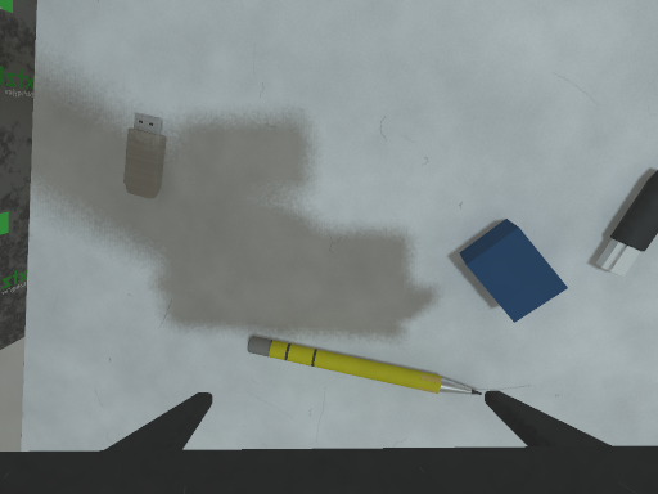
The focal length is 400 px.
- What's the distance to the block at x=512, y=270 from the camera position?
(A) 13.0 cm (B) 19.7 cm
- B
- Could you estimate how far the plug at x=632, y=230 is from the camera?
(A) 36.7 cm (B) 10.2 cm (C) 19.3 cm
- C
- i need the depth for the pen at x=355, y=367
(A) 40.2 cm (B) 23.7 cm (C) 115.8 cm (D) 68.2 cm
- B
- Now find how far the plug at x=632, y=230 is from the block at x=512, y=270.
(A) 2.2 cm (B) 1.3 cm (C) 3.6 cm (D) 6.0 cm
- D
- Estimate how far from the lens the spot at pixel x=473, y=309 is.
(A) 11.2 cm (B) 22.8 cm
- B
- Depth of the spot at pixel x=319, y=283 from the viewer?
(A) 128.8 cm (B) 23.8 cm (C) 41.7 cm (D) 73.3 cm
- B
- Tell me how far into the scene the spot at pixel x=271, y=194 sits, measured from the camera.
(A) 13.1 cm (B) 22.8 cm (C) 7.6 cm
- B
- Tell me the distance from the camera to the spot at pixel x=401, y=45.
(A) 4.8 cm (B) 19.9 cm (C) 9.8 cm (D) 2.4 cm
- B
